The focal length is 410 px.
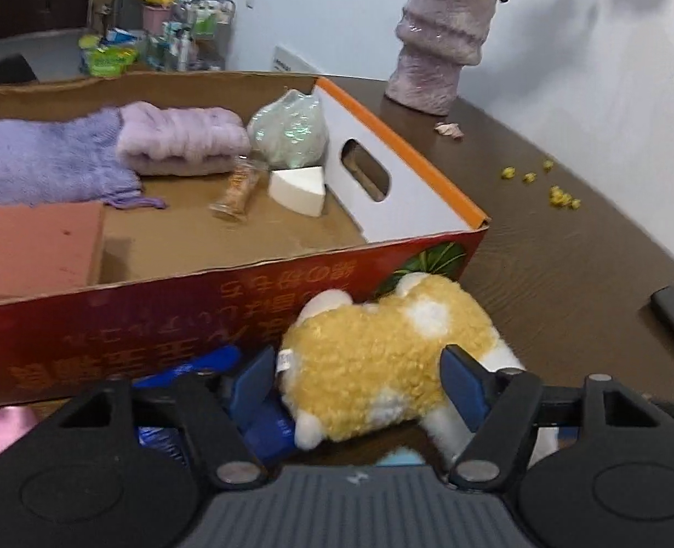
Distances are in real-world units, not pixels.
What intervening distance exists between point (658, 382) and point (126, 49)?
2786mm

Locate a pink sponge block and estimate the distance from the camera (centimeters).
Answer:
[17, 249], 15.6 centimeters

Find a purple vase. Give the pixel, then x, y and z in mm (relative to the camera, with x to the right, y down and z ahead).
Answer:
[441,35], at (140, -325, 478)

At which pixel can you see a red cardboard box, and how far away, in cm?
(143,331), 13.8 cm

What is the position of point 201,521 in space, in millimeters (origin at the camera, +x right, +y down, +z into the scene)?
(-20, 37, 50)

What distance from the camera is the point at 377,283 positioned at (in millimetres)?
187

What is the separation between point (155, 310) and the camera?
0.13m

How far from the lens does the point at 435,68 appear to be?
0.52m

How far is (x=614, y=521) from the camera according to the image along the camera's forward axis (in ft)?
0.14

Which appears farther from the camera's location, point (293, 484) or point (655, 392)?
point (655, 392)

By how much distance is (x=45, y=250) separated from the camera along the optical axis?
161 mm

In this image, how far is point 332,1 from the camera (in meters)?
1.03

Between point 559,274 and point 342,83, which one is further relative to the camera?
point 342,83

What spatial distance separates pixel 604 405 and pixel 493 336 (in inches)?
3.84

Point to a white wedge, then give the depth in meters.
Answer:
(299, 188), 0.282 meters

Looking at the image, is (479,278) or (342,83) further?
(342,83)

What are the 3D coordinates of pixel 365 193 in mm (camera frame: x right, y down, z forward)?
(20, -57, 289)

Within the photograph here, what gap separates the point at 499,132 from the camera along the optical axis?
1.995 ft

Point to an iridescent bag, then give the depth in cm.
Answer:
[291, 131], 28.6 cm

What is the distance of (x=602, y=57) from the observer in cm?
48.3

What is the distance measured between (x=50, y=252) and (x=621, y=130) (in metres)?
0.70

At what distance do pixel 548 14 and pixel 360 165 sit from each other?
0.55m
